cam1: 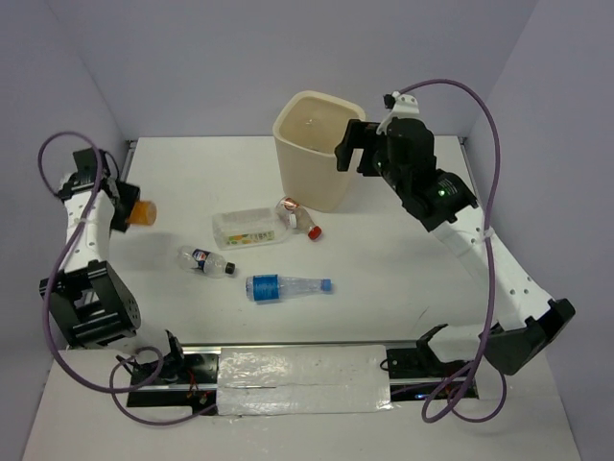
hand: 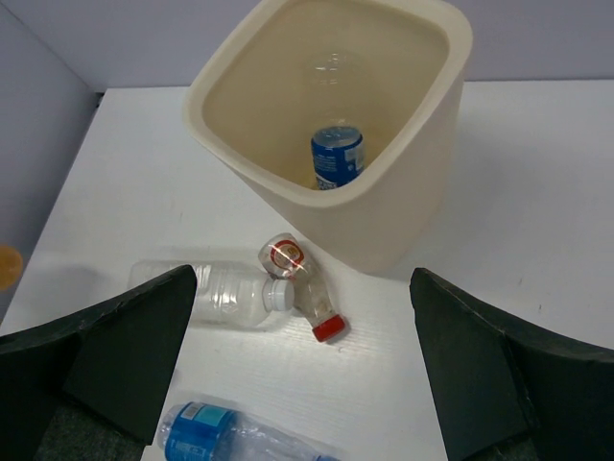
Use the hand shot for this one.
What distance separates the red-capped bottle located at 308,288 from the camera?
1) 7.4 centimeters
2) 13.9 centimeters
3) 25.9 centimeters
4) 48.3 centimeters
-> 4
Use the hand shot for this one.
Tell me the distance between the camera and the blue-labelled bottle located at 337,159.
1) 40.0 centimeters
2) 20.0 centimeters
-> 1
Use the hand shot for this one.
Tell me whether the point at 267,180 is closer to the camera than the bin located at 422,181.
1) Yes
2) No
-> 1
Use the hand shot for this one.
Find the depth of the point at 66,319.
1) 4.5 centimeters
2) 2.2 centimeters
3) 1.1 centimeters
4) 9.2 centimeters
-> 4
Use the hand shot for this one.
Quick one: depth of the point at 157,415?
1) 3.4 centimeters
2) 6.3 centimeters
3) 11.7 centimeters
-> 3
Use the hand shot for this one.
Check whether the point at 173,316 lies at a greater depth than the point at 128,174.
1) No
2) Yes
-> 1
